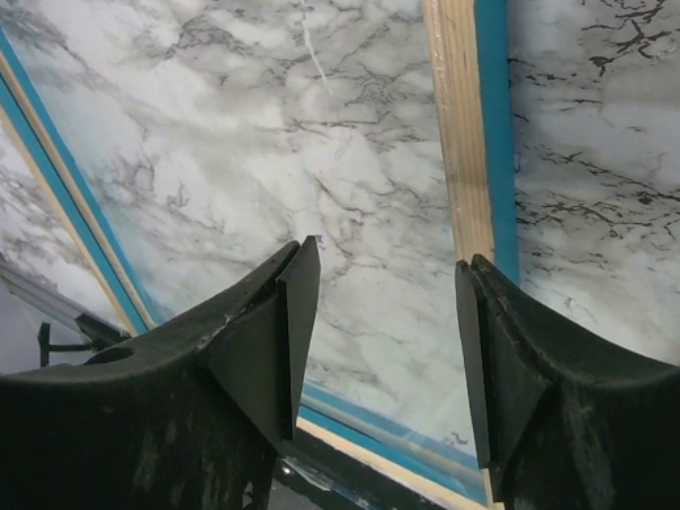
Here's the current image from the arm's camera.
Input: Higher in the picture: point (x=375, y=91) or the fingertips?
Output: point (x=375, y=91)
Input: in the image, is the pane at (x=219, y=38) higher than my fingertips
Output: yes
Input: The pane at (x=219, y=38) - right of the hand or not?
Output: no
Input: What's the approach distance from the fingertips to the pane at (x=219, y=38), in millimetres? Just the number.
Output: 105
